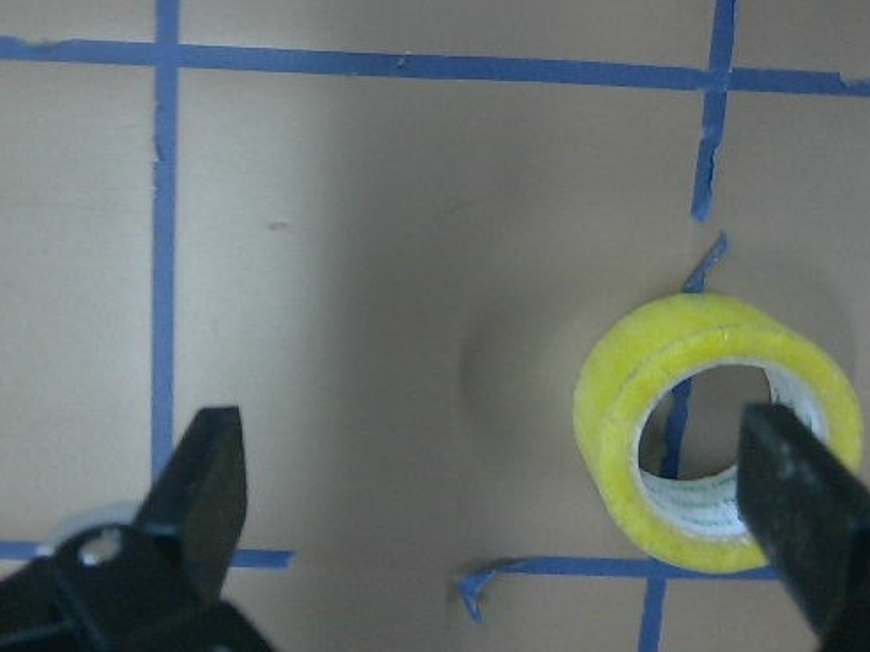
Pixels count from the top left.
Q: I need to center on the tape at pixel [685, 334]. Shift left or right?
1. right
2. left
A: 1
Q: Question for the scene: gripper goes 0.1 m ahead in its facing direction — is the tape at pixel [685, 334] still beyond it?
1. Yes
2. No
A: 1
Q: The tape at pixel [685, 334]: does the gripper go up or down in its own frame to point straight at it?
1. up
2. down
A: 2
